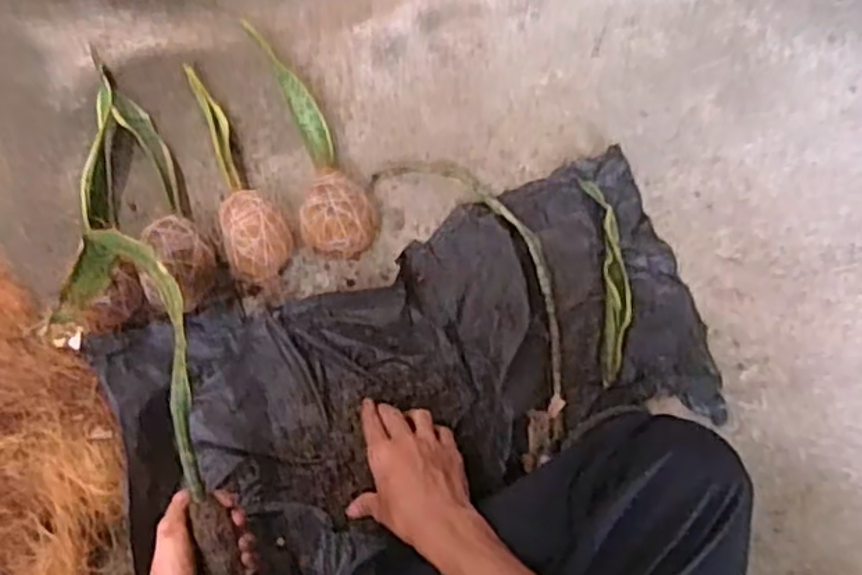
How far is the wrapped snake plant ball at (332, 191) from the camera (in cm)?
78.0
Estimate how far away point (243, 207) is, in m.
0.752
